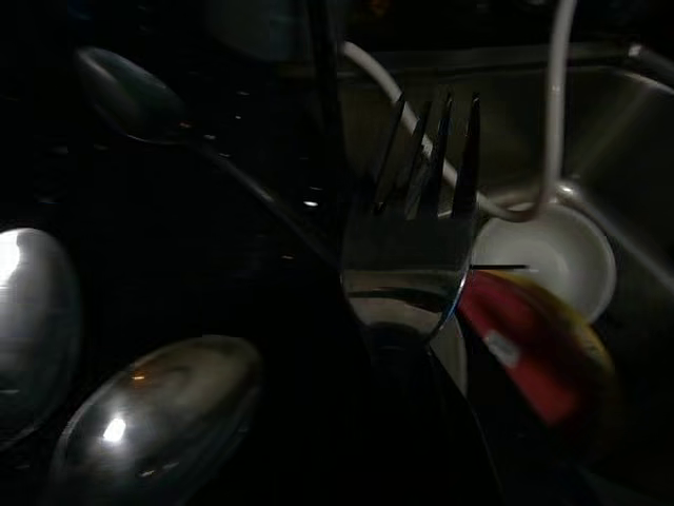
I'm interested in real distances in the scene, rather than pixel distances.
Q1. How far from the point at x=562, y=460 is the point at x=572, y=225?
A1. 469 mm

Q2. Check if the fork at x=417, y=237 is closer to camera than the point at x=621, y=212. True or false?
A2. true

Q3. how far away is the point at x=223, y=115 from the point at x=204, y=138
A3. 27 mm

